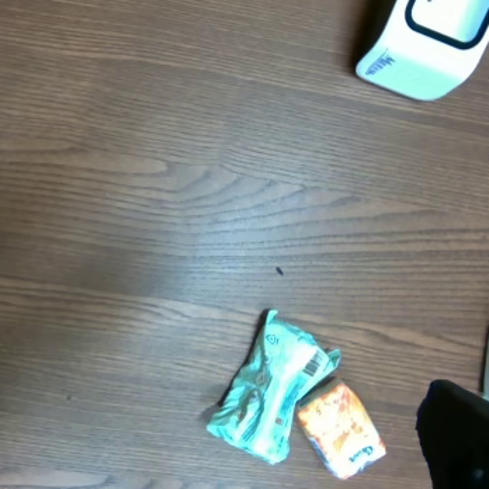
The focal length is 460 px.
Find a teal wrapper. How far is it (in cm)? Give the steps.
Location: (287, 366)
Endpoints: (241, 447), (306, 334)
Apparent size = √((306 - 241)² + (447 - 334)²) = 130 px
Real size ≈ 11.0 cm
Distance = focal length × real size / apparent size = 460 × 11.0 / 130 = 38.9 cm
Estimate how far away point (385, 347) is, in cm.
43.8
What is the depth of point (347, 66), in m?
0.435
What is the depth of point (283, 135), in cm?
42.6
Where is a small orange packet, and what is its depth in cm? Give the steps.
Location: (333, 419)
Endpoints: (313, 446), (365, 413)
Apparent size = √((365 - 313)² + (446 - 413)²) = 62 px
Real size ≈ 5.5 cm
Distance = focal length × real size / apparent size = 460 × 5.5 / 62 = 40.8 cm
